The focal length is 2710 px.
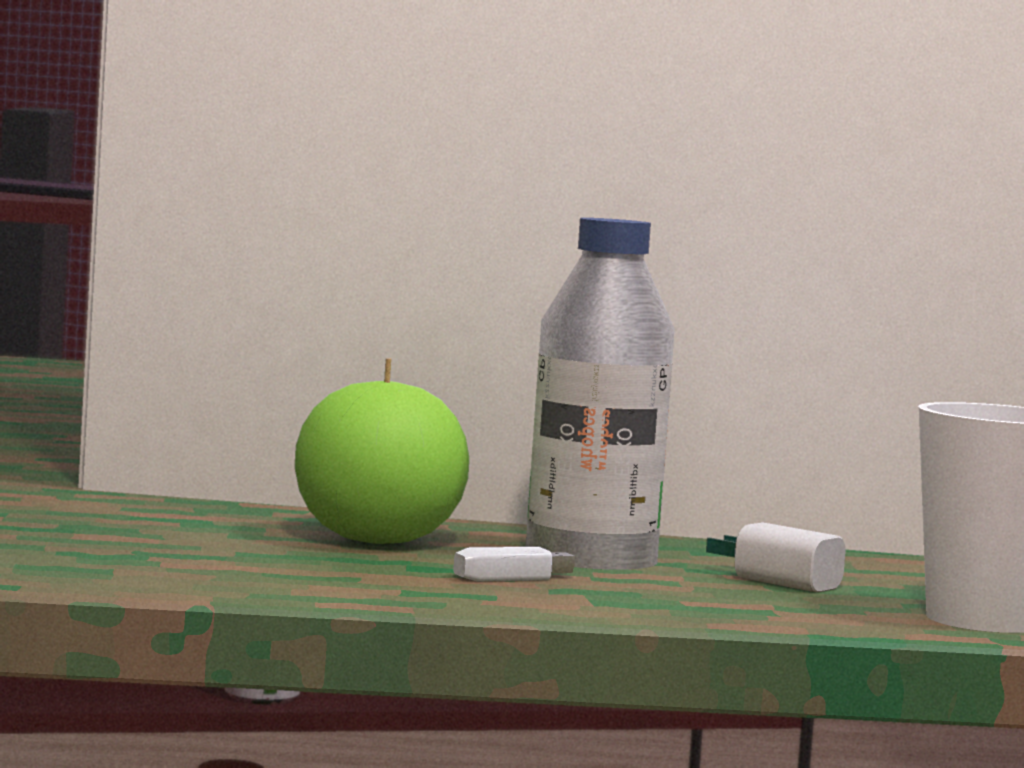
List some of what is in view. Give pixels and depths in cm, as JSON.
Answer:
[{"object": "plug", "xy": [511, 564], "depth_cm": 108.0}]

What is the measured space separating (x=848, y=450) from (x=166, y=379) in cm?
31.2

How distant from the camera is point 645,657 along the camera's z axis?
3.282 feet

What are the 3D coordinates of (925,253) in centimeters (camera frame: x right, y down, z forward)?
(18.4, -5.8, 120.7)

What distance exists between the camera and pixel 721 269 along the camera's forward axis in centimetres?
121.5

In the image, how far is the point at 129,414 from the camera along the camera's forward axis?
1241mm

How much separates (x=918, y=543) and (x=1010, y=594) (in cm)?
17.9

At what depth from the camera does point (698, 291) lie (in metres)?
1.216

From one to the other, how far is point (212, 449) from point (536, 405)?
0.178m

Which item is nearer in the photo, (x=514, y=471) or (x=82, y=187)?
(x=514, y=471)

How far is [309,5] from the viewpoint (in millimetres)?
1216

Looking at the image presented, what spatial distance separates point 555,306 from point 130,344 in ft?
0.720

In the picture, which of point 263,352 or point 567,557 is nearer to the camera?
point 567,557

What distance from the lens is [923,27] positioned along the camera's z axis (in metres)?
1.198

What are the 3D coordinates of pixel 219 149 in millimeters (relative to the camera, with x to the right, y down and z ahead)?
(-132, -106, 1226)

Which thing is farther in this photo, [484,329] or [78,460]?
[78,460]

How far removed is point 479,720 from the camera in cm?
229.8

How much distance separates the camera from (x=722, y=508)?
48.24 inches
